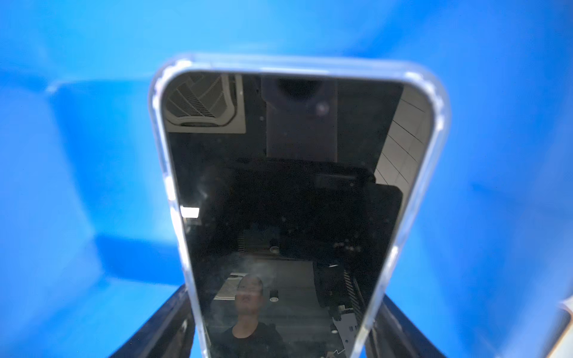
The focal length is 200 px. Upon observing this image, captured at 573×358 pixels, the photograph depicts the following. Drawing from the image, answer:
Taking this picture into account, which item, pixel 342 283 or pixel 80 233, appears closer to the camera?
pixel 342 283

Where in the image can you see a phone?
(295, 201)

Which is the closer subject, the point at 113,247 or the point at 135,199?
the point at 135,199

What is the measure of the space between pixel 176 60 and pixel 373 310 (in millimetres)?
98

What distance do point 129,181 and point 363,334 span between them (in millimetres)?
244

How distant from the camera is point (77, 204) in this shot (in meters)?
0.233

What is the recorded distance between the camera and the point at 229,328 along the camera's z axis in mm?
86

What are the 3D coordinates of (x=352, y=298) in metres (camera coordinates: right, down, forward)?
(0.028, 0.043, 0.077)

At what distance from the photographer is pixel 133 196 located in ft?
0.722

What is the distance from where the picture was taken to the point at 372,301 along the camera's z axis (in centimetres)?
7.1

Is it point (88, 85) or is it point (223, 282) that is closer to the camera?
point (223, 282)

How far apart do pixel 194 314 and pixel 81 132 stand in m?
0.231

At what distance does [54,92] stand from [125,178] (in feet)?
0.321

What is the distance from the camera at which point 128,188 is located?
0.218m

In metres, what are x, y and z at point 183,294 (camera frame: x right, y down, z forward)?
(-0.038, 0.043, 0.080)

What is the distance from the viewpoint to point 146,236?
9.28 inches

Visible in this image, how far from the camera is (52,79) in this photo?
0.190m

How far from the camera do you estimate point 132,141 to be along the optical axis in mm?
199
